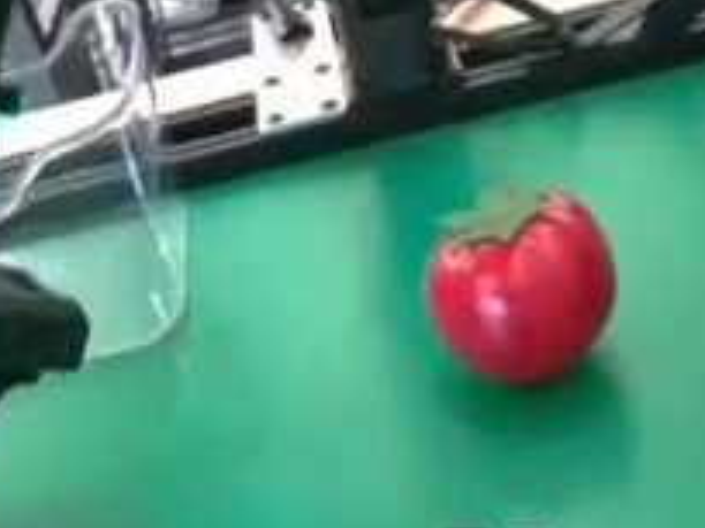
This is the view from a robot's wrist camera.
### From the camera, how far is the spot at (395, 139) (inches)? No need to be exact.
approx. 24 in

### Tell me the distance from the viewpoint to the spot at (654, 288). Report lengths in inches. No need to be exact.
approx. 17 in

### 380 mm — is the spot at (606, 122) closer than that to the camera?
no

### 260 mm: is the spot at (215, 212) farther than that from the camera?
yes

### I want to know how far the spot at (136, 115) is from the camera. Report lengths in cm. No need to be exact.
approx. 48 cm

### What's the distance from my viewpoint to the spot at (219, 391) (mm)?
approx. 455 mm

